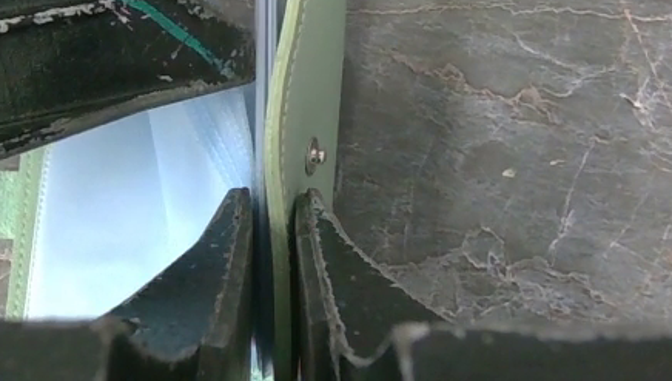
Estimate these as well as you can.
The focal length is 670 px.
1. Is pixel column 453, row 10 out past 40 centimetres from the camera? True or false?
False.
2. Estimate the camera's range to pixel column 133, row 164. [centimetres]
~19.9 centimetres.
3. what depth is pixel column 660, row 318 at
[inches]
~6.8 inches.
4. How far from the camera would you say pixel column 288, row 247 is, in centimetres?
~13.1 centimetres.
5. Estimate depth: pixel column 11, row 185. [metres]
~0.205 metres.
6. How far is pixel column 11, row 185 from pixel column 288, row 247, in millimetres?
~121 millimetres.
